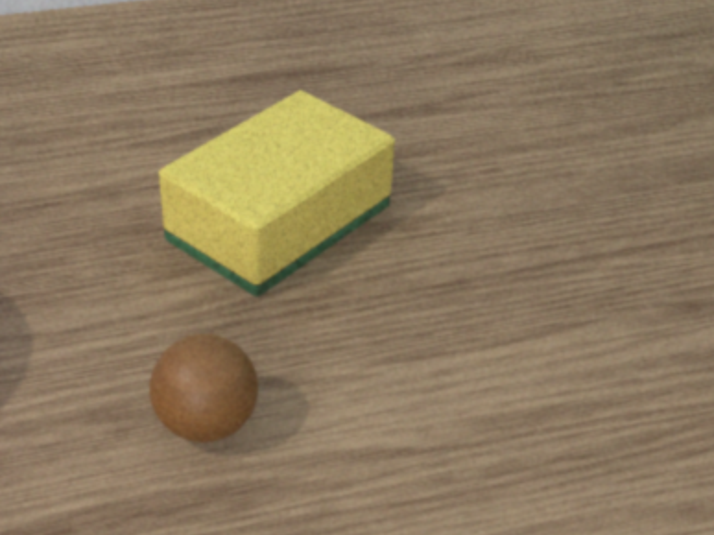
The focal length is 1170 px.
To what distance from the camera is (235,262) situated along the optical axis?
1.618 ft

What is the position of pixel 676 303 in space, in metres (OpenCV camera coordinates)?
(0.138, 0.016, 0.505)

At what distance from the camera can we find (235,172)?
19.63 inches

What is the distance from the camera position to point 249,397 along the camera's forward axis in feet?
1.376

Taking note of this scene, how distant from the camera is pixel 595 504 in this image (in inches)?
16.51

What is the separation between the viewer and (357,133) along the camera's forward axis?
1.722ft

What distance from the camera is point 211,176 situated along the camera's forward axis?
49.6 cm

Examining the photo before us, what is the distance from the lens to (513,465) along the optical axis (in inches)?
17.00

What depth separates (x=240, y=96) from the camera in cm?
61.7

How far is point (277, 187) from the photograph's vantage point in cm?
49.2
